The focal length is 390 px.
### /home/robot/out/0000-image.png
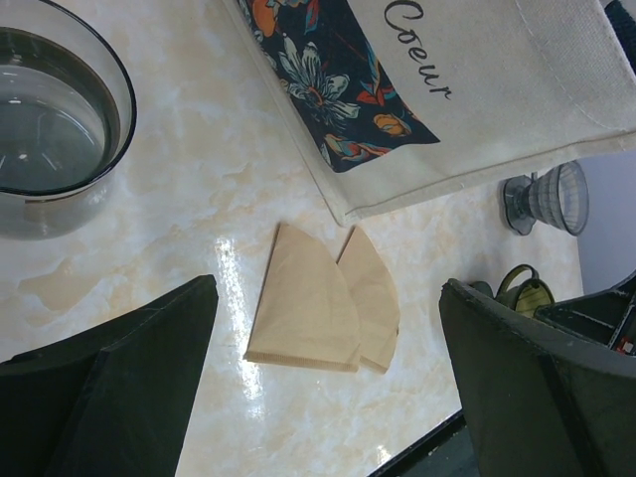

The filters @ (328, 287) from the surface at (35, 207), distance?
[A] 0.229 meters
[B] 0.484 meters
[A] 0.229 meters
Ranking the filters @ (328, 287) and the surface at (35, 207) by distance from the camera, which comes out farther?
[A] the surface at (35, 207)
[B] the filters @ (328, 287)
[B] the filters @ (328, 287)
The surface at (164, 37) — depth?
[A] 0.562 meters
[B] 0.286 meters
[B] 0.286 meters
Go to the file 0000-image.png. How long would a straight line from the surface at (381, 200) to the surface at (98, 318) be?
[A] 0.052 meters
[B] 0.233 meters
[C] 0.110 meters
[B] 0.233 meters
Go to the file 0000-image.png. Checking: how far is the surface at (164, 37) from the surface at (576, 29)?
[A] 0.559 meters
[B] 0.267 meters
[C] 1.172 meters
[B] 0.267 meters
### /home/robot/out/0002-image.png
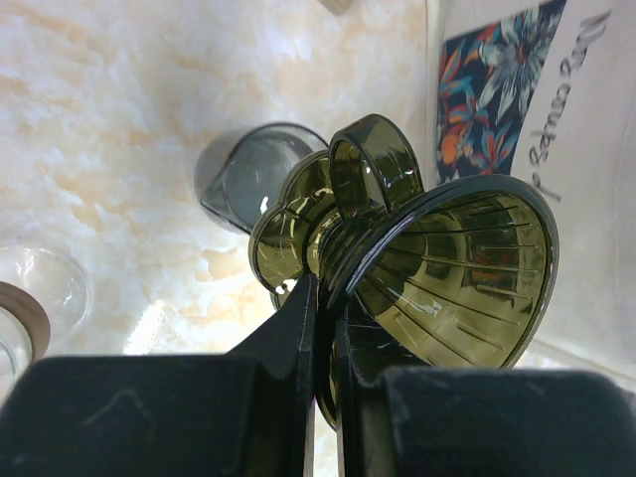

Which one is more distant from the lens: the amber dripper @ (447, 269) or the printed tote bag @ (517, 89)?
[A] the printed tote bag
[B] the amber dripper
[A] the printed tote bag
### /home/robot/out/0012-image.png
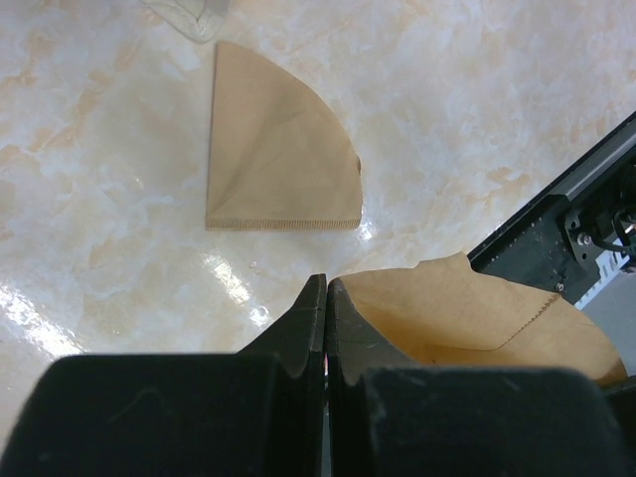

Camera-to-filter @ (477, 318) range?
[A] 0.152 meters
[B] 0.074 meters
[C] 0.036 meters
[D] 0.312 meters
[A] 0.152 meters
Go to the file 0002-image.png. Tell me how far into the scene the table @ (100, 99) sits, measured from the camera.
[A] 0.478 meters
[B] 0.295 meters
[B] 0.295 meters
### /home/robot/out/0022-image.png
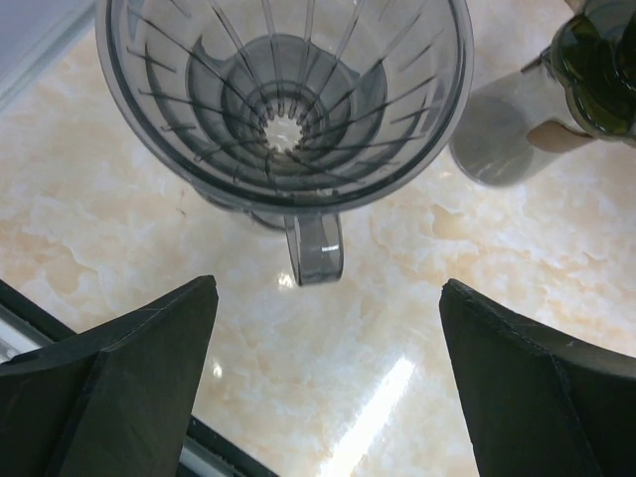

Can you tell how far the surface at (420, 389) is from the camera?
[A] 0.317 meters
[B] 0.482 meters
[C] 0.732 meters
[A] 0.317 meters
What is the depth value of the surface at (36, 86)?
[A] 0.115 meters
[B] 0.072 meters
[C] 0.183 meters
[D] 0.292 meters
[D] 0.292 meters
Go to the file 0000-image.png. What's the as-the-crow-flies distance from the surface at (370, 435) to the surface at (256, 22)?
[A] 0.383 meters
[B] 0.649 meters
[A] 0.383 meters
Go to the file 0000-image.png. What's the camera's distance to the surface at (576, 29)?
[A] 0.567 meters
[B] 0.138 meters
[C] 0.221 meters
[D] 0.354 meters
[B] 0.138 meters
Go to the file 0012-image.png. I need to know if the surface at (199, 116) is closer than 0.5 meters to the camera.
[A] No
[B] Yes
[B] Yes
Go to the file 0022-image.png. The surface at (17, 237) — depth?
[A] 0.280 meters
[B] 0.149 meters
[A] 0.280 meters
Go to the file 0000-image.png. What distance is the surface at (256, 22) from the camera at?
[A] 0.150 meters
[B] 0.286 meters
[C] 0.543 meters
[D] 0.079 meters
[B] 0.286 meters
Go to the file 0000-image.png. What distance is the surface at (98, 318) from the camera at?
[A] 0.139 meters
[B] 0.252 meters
[B] 0.252 meters
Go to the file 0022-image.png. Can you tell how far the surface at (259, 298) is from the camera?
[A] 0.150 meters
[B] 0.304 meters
[B] 0.304 meters
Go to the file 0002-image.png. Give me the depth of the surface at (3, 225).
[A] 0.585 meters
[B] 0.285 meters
[B] 0.285 meters
